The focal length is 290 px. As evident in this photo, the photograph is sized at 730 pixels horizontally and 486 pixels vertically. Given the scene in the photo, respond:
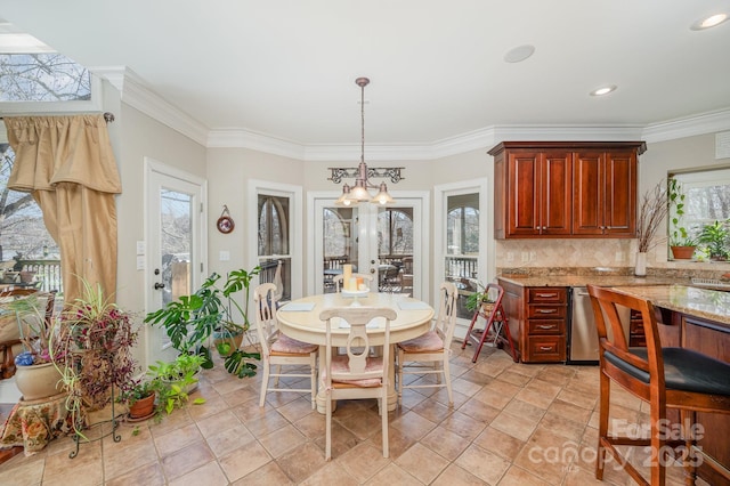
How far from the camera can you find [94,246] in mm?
2326

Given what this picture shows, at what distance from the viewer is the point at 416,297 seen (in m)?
4.28

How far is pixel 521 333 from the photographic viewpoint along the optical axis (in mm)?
3123

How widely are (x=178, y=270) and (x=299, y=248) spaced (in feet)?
4.92

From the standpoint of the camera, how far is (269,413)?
2.25 metres

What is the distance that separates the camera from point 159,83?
8.51ft

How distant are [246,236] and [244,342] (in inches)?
52.8

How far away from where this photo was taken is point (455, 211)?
4.10 metres

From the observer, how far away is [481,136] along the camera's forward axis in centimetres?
369

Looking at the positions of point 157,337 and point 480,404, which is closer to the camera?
point 480,404

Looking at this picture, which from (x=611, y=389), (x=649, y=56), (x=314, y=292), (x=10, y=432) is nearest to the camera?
(x=10, y=432)

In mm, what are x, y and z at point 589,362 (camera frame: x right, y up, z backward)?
(2351, -1250, -3072)

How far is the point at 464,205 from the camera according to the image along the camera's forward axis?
401 centimetres

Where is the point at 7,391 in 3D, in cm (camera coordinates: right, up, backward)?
(-300, -125, -246)

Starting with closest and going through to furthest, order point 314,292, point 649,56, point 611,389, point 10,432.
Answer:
point 10,432 → point 649,56 → point 611,389 → point 314,292

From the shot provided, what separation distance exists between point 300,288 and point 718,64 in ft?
15.3

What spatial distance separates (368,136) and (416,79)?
1360mm

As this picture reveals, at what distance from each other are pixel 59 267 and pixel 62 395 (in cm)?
122

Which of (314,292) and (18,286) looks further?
(314,292)

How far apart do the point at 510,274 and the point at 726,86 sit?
2514mm

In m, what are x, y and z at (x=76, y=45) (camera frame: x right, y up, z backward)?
(-2.08, 1.43, -2.12)

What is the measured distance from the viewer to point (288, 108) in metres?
3.09
